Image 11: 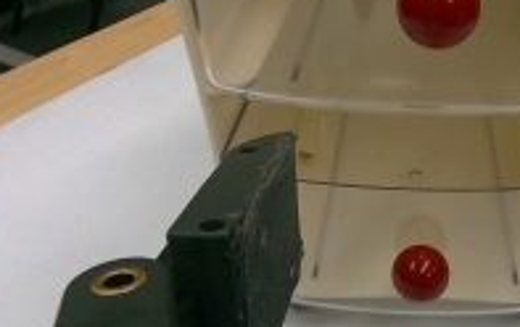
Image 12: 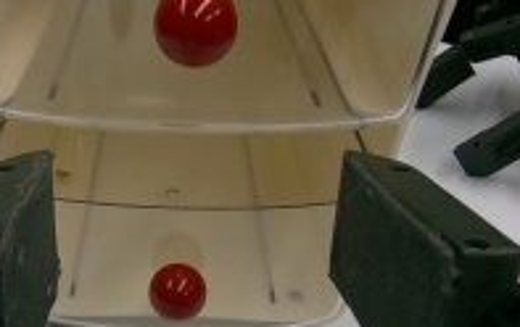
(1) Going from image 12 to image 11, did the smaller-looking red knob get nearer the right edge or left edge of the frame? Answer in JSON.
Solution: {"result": "right edge"}
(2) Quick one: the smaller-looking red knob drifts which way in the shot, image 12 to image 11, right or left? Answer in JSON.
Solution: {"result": "right"}
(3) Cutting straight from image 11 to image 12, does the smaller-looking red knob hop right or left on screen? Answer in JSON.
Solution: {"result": "left"}
